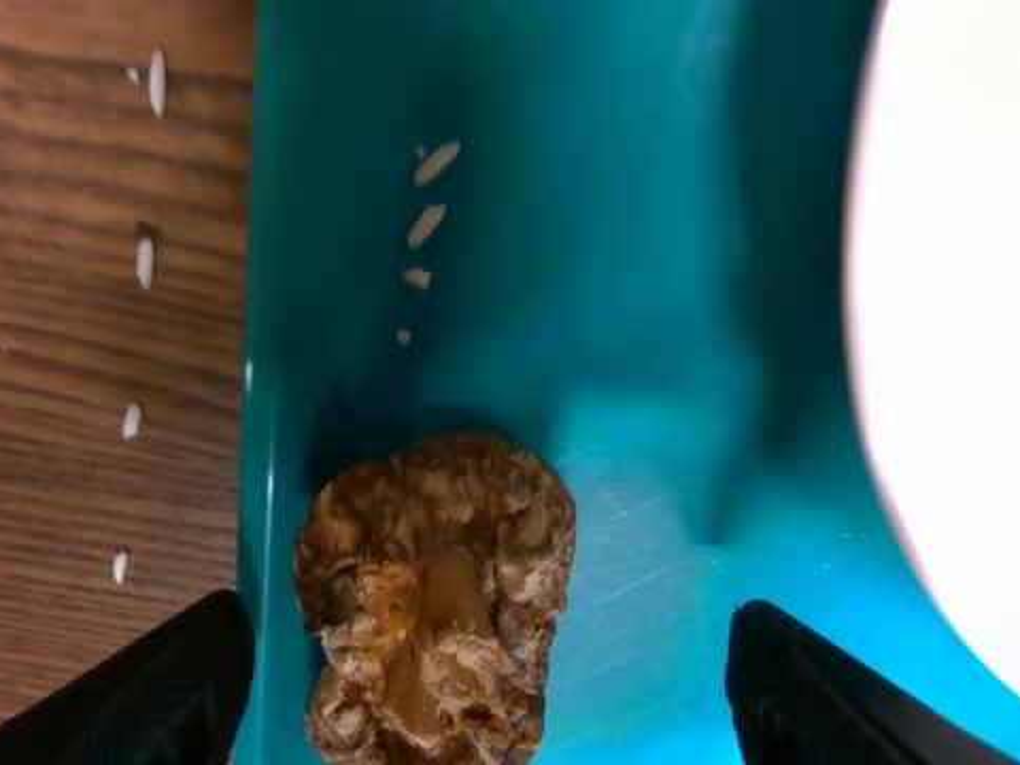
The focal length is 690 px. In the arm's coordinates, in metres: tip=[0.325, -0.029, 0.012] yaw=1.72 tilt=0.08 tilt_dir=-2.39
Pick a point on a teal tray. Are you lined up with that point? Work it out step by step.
Teal tray: at (621, 321)
Going straight down, the gripper lands at: (486, 629)
Error right in the picture ≈ 0.018 m
Error up in the picture ≈ 0.040 m
Picture right, in the arm's axes = (cos(yaw), sin(yaw)) = (cos(1.72), sin(1.72)) = (-0.149, 0.989)
Picture up, in the arm's axes = (-sin(yaw), cos(yaw)) = (-0.989, -0.149)
Move = error right × picture right + error up × picture up = 0.018 × (-0.149, 0.989) + 0.040 × (-0.989, -0.149) = (-0.042, 0.012) m
New position = tip + move = (0.325, -0.029) + (-0.042, 0.012) = (0.283, -0.017) m
Length of the move = √((-0.042)² + 0.012²) = 0.044 m
Lined up (within 0.02 m)? 0.044 ≥ 0.02, so no
